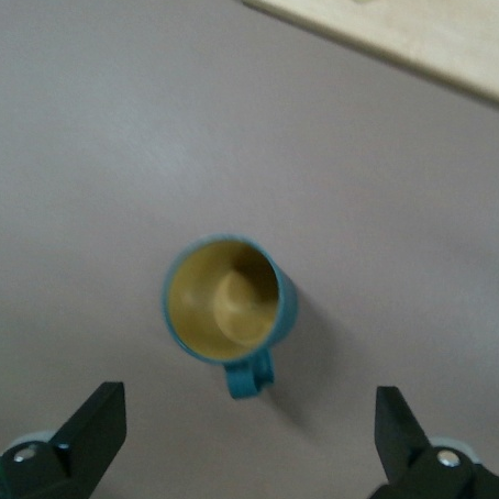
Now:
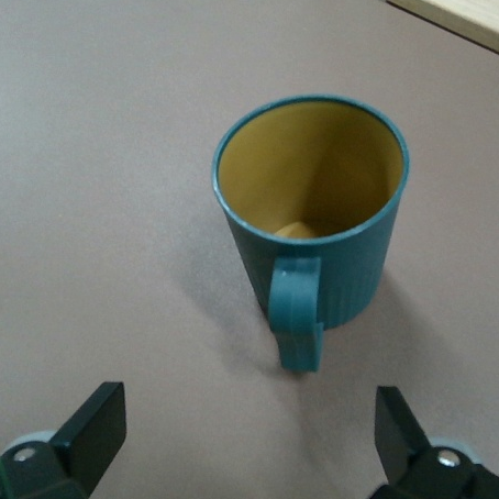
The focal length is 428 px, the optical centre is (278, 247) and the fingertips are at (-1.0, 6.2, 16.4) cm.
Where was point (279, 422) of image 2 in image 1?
[260, 410]
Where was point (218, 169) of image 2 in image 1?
[166, 305]
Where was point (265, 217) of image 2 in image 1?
[207, 285]
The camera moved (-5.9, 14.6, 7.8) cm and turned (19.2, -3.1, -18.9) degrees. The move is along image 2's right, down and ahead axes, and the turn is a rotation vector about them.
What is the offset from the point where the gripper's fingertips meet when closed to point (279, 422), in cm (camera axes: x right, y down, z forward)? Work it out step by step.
Match in image 1: (260, 410)
Lens distortion: small
Without the rotation = (260, 410) rotated by (-19.2, 3.1, 18.9) degrees = (192, 587)
Shift in y = 587 − 422 = 165 px
Pixels from centre = 587 − 247 = 340 px
Depth = (focal length × move down − pixels from centre × move ahead) / shift = (428 × 14.6 − 340 × 7.8) / 165 = (6248.8 − 2652) / 165 = 3596.8 / 165 = 21.8 cm
Right of the camera = (x − centre x) × depth / focal length = (279 − 278) × 21.8 / 428 = 0.1 cm
Down from the camera = (y − centre y) × depth / focal length = (422 − 247) × 21.8 / 428 = 8.9 cm
Offset = (right, down, depth) − fingertips = (0.1, 8.9, 21.8) − (-1.0, 6.2, 16.4) = (1.1, 2.7, 5.4) cm
Between the fingers? no
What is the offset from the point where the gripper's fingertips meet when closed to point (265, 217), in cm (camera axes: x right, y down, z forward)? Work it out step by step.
Match in image 1: (207, 285)
Lens distortion: small
Without the rotation = (207, 285) rotated by (-19.2, 3.1, 18.9) degrees = (192, 412)
Shift in y = 412 − 217 = 195 px
Pixels from centre = 412 − 247 = 165 px
Depth = (focal length × move down − pixels from centre × move ahead) / shift = (428 × 14.6 − 165 × 7.8) / 195 = (6248.8 − 1287) / 195 = 4961.8 / 195 = 25.4 cm
Right of the camera = (x − centre x) × depth / focal length = (265 − 278) × 25.4 / 428 = -0.8 cm
Down from the camera = (y − centre y) × depth / focal length = (217 − 247) × 25.4 / 428 = -1.8 cm
Offset = (right, down, depth) − fingertips = (-0.8, -1.8, 25.4) − (-1.0, 6.2, 16.4) = (0.2, -8.0, 9.0) cm
Between the fingers? no
